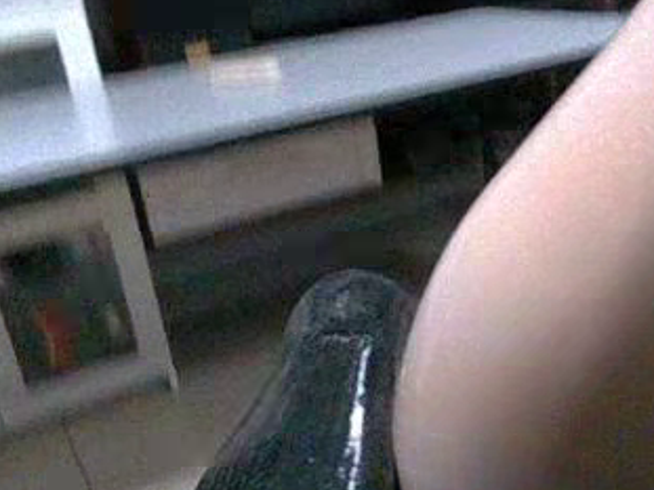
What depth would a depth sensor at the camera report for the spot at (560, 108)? Roughly 2.6 in.
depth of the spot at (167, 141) Roughly 38.7 in.
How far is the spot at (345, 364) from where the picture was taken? Roughly 2.8 in.
